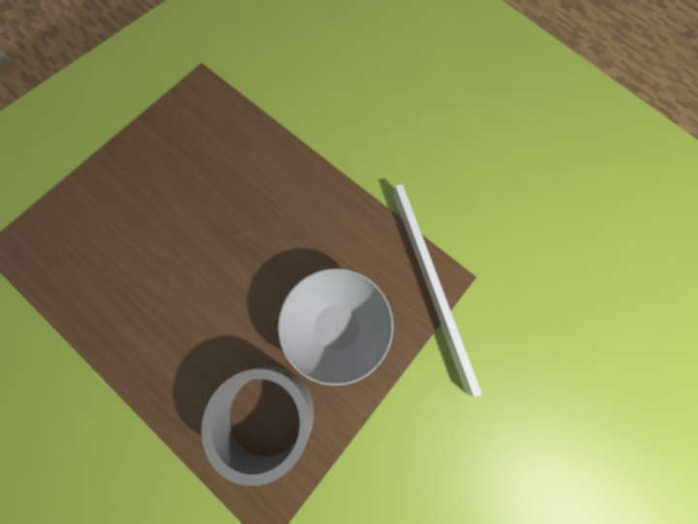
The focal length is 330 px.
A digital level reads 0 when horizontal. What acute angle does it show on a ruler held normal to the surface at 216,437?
1°
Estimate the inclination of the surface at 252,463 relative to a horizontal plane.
90°
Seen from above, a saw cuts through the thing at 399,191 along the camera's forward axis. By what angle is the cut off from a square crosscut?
73°
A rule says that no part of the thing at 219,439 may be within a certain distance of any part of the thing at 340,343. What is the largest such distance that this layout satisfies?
1.0 cm
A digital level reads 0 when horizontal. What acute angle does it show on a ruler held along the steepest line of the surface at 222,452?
89°
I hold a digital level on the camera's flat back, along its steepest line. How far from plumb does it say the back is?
76°
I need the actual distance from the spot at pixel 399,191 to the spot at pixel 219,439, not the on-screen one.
30.4 cm
